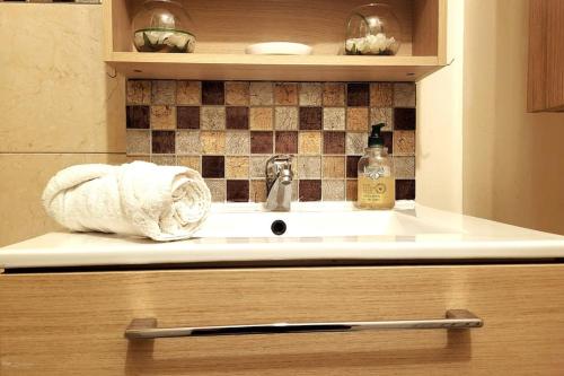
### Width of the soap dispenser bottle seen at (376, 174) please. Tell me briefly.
Looks like 0.07 m.

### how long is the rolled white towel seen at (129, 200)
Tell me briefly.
I'd guess 0.24 m.

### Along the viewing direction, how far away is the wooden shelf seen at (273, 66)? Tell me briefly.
Maybe 1.17 m.

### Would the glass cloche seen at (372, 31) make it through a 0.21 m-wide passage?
yes

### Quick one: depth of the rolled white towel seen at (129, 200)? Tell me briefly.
Around 0.87 m.

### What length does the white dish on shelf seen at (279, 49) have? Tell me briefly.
Around 0.12 m, longest side.

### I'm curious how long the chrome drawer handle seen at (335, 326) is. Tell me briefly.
I make the chrome drawer handle seen at (335, 326) about 0.46 m.

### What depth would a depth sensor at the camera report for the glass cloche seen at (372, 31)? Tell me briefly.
Approximately 1.21 m.

